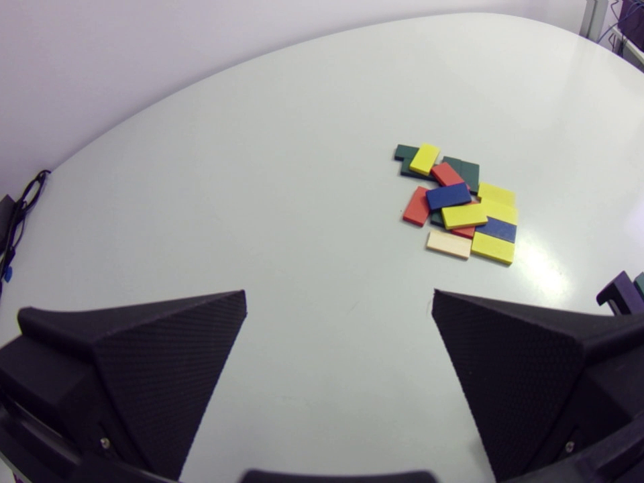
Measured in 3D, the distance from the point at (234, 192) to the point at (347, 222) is 13.5 cm.
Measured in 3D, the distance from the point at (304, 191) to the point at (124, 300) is 23.4 cm.
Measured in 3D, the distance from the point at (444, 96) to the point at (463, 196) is 19.9 cm.
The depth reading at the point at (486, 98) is 36.1 cm.
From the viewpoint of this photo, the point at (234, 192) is 33.0 cm away.
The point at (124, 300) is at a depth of 27.9 cm.
